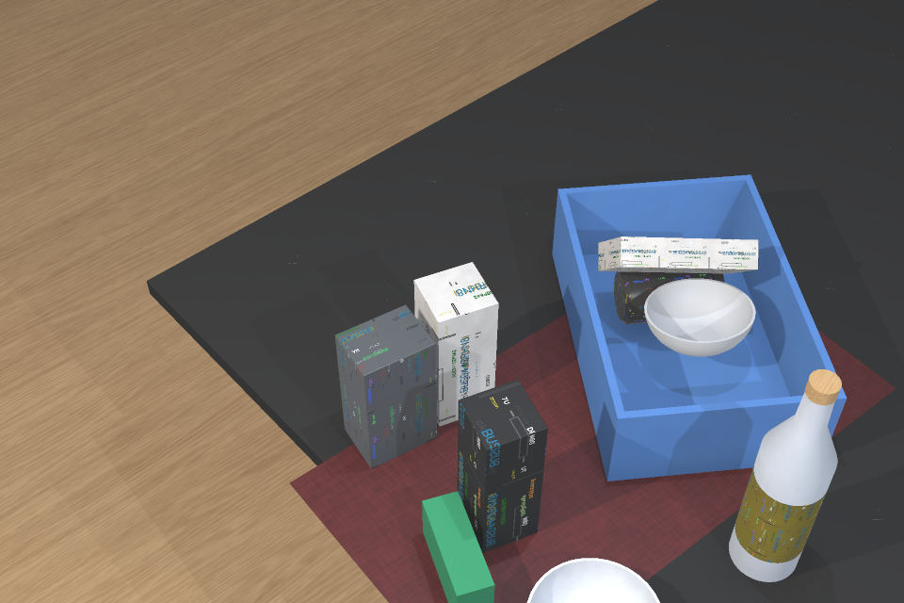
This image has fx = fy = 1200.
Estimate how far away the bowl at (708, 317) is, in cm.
144.4
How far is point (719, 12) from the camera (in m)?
2.061
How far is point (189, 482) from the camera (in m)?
2.189
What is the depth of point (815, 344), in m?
1.387
